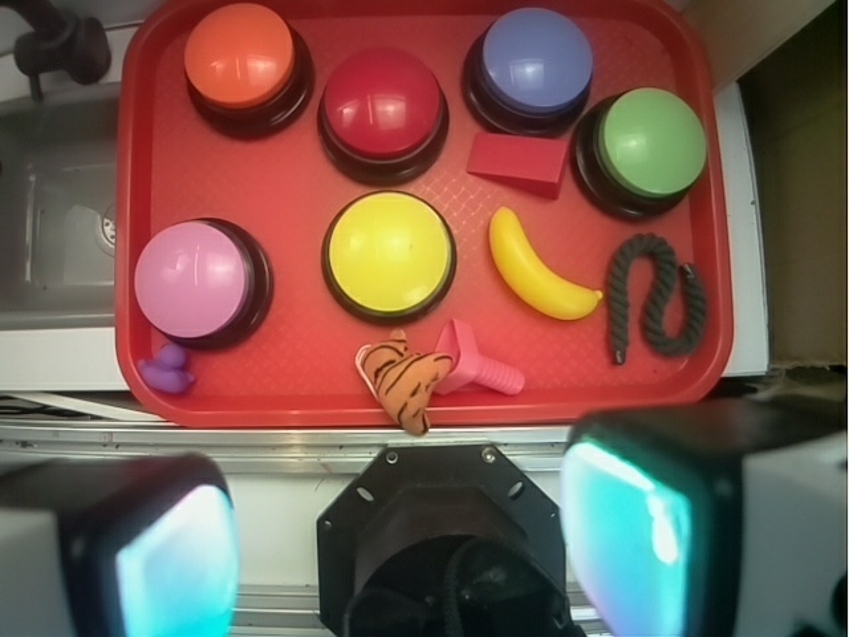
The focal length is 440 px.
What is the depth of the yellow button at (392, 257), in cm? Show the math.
Real size ≈ 7.9 cm
Edge pixels: (324, 257), (455, 257)
Apparent size = 455 − 324 = 131 px
Depth = focal length × real size ÷ apparent size = 440 × 7.9 ÷ 131 = 26.5 cm
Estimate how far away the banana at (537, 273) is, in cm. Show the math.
Real size ≈ 8.1 cm
Edge pixels: (488, 229), (584, 316)
Apparent size = √((584 − 488)² + (316 − 229)²) = 130 px
Depth = focal length × real size ÷ apparent size = 440 × 8.1 ÷ 130 = 27.4 cm
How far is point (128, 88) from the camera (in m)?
0.280
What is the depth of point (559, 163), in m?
0.267
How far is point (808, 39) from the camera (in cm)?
24.9
